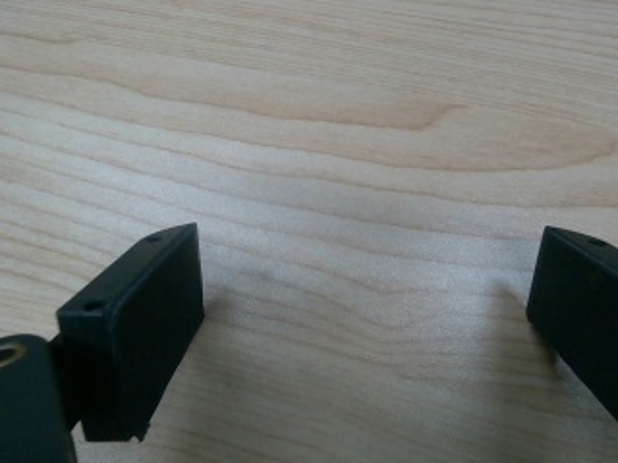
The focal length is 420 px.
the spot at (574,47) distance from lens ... 17 cm
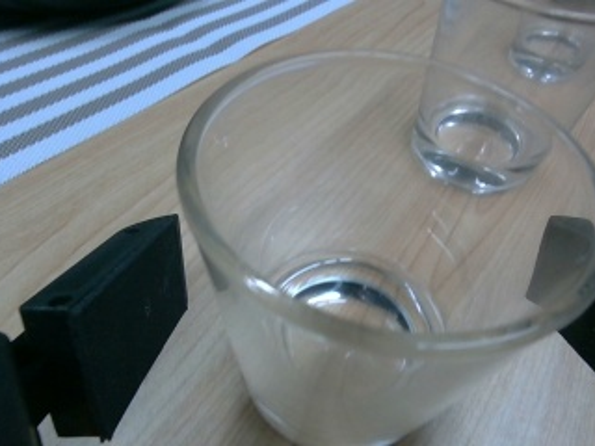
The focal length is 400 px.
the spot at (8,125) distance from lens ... 20 cm
